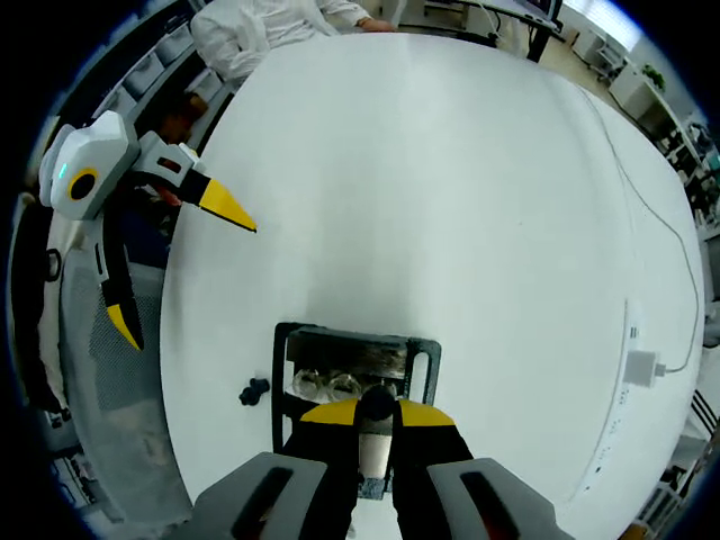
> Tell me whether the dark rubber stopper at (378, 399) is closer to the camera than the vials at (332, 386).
yes
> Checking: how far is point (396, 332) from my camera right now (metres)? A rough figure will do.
approx. 0.19 metres
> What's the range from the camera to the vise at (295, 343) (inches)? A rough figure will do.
approx. 6 inches
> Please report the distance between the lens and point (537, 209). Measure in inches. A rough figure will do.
approx. 7 inches
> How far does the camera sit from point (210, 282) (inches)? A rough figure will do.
approx. 8 inches
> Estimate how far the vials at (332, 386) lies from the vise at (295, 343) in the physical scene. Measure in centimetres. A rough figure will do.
approx. 4 centimetres
